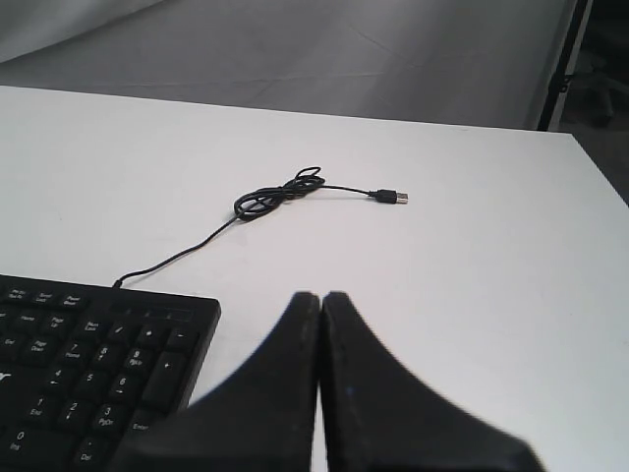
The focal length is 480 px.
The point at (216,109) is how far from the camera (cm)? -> Looks like 69.9 centimeters.
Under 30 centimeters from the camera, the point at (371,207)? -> no
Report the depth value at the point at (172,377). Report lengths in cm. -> 28.6 centimeters, roughly.
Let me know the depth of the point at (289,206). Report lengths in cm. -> It's 49.6 centimeters away.
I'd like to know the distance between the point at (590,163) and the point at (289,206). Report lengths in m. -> Straight line: 0.403 meters.
